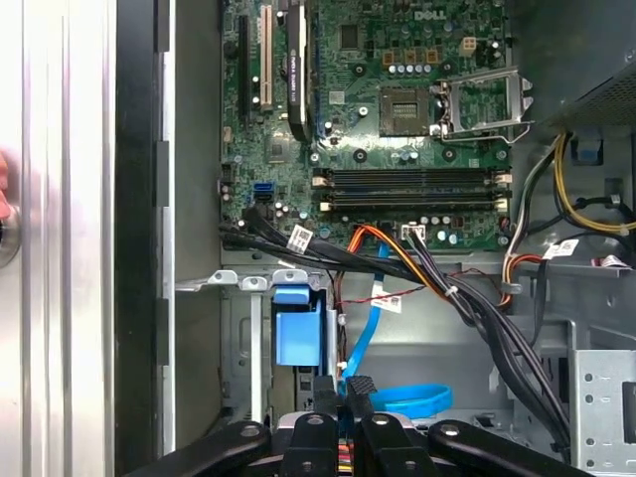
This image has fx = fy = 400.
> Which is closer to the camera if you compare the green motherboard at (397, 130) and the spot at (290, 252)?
The spot at (290, 252)
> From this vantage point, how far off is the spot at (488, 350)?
13.4 in
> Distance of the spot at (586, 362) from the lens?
7.2 in
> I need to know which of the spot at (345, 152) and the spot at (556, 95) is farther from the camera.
The spot at (345, 152)
